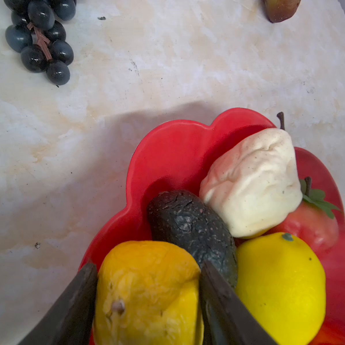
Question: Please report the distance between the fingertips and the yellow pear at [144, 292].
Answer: 21 millimetres

